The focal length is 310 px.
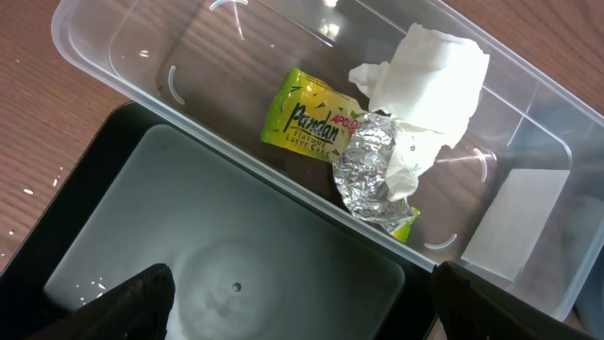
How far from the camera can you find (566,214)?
0.664 ft

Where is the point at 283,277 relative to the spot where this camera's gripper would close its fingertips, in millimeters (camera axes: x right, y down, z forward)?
(-16, 53, 153)

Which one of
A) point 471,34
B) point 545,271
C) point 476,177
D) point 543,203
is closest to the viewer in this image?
point 471,34

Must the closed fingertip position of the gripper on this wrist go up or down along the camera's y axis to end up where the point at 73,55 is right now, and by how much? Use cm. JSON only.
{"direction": "up", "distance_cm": 8.7}

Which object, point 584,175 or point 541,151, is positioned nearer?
point 584,175

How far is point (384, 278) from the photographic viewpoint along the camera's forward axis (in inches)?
10.26

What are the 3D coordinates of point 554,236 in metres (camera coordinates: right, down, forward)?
(0.166, 0.044, 0.202)

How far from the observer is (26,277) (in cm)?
20.5

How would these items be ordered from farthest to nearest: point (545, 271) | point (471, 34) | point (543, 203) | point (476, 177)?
point (476, 177) > point (543, 203) > point (545, 271) > point (471, 34)

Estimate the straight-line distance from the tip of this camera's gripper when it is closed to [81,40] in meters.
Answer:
0.151

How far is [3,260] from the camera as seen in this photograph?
0.220 metres

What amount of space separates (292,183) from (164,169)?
0.130 m

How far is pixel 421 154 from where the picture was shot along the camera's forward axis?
235 millimetres

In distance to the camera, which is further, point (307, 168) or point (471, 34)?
point (307, 168)

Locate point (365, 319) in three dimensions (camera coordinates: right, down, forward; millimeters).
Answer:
(52, 126, 258)

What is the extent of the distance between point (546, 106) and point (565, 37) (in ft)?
0.554

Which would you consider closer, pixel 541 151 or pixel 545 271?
pixel 545 271

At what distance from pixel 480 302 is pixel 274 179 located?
0.106m

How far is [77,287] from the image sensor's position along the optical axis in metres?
0.227

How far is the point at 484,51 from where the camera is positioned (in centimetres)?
17.7

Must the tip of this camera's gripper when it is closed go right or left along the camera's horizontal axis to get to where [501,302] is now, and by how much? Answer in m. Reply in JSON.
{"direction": "right", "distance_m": 0.044}

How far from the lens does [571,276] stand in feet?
0.600

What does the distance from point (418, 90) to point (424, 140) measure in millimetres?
46

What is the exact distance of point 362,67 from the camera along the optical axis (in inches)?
9.70

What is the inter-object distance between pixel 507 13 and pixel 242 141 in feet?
0.896

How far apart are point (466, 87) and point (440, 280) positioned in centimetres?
15.2

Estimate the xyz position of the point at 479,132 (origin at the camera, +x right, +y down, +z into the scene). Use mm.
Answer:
(156, -34, 272)
